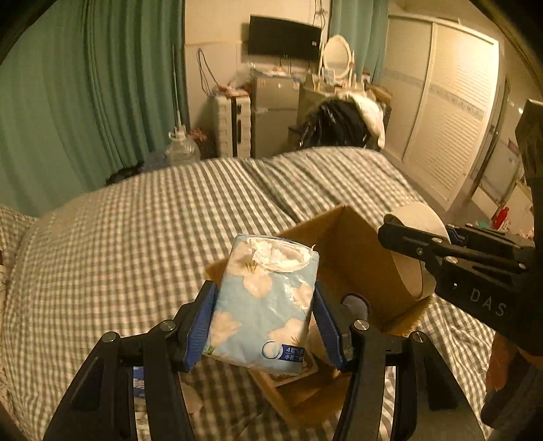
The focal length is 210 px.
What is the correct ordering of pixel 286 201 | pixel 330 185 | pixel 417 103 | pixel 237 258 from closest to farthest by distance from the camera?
pixel 237 258 → pixel 286 201 → pixel 330 185 → pixel 417 103

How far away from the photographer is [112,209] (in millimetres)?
386

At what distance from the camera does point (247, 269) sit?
0.109 metres

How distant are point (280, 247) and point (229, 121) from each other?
162.8cm

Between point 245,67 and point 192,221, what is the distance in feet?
6.083

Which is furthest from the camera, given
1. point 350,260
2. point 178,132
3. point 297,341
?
point 178,132

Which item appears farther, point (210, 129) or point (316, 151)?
point (210, 129)

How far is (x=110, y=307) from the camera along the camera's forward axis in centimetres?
25.8

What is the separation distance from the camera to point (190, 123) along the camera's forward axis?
5.698ft

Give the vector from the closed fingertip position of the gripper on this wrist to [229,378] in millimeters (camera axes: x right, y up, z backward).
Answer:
(-43, -153, -89)

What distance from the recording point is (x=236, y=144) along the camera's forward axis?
1627 millimetres

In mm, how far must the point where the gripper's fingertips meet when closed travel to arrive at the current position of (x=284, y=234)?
121

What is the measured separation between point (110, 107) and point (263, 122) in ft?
4.810

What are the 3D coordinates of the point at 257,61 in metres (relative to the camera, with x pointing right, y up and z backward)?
(-0.056, 1.586, -1.454)

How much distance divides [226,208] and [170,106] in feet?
5.956

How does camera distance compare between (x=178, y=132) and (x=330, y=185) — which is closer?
(x=330, y=185)

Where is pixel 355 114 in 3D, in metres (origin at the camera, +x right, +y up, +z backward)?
(0.520, 0.665, -0.962)

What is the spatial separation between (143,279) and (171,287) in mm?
56

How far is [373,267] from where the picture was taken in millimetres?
273

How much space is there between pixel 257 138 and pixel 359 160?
132.3cm

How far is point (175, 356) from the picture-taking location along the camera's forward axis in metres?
0.062

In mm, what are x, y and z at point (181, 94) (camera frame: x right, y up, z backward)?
(-756, 1277, -1511)

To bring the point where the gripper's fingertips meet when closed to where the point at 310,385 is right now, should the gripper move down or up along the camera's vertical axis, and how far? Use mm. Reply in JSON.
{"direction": "down", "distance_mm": 165}

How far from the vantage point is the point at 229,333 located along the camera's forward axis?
0.302 ft

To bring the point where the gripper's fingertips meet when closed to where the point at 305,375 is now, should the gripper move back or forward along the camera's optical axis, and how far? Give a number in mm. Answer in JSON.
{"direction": "forward", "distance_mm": 91}

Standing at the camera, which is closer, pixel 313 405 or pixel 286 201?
pixel 313 405

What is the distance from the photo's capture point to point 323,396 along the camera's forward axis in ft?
0.590
